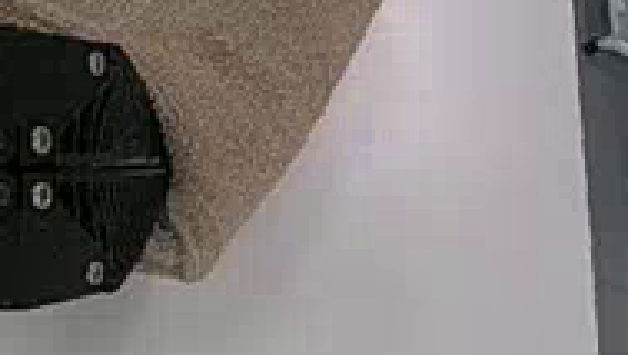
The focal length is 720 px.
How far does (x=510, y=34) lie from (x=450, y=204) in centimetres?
11.6

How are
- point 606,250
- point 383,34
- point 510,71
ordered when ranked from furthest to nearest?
1. point 606,250
2. point 510,71
3. point 383,34

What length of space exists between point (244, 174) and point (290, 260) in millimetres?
57

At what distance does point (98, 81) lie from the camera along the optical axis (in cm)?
18.0

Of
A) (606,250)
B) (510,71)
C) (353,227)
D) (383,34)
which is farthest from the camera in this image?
(606,250)

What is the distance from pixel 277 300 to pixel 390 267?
54 mm

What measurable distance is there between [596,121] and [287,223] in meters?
1.758

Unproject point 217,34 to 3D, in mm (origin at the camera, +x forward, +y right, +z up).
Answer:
(237, -30, 46)

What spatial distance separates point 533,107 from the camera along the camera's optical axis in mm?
373

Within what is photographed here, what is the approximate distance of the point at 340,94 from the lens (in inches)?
11.99

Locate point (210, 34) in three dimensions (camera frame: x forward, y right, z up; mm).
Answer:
(236, -32, 46)

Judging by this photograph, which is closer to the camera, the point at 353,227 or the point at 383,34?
the point at 353,227

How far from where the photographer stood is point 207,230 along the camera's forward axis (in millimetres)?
218

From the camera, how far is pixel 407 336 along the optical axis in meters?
0.288

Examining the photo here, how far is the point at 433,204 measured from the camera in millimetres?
315

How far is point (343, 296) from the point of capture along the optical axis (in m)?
0.277

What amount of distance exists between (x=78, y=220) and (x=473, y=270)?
0.192 meters

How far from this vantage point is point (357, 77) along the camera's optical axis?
12.28 inches

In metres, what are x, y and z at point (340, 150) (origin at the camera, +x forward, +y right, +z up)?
(0.296, 0.012, 0.011)

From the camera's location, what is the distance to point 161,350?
0.235 m

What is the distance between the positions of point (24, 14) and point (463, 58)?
20.9 centimetres
